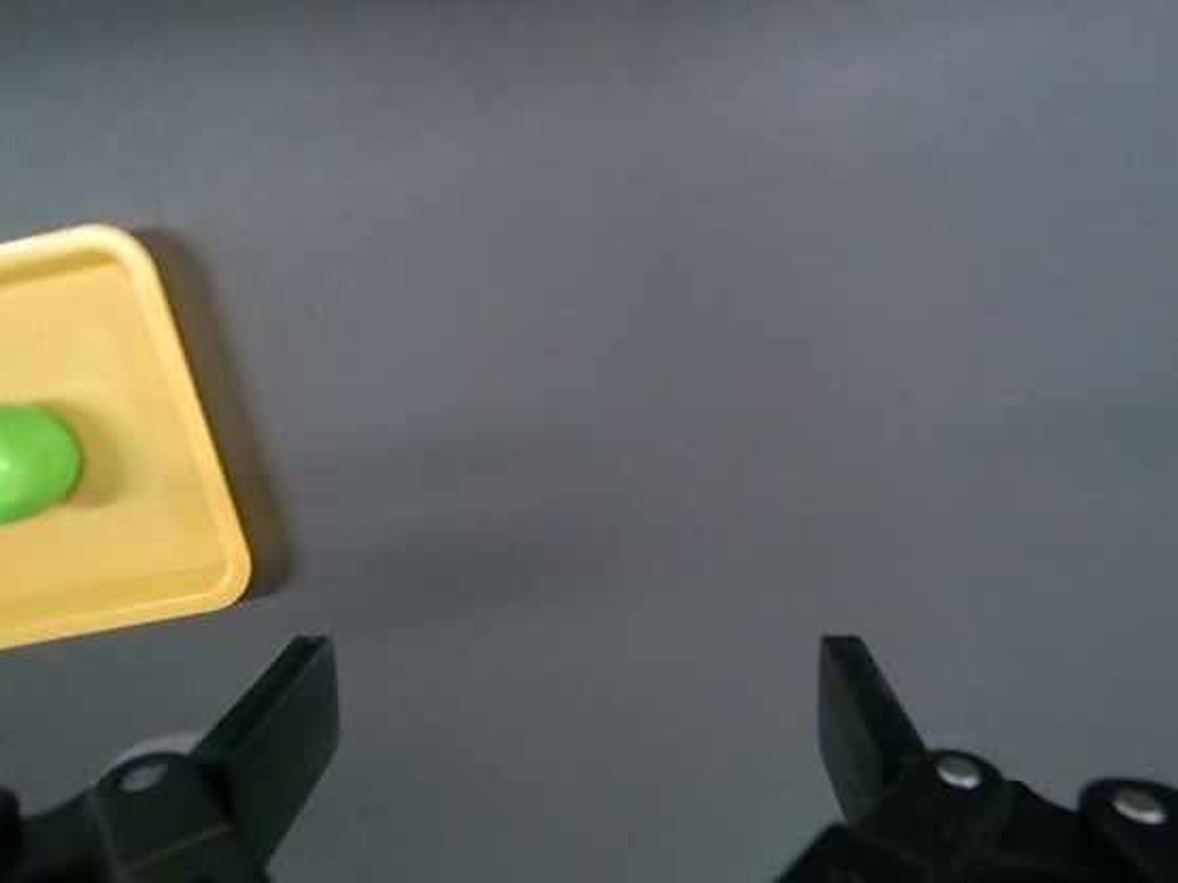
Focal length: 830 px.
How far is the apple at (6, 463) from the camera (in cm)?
53.2
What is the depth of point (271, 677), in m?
0.13
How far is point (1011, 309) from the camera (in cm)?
52.5
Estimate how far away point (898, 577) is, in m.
0.57
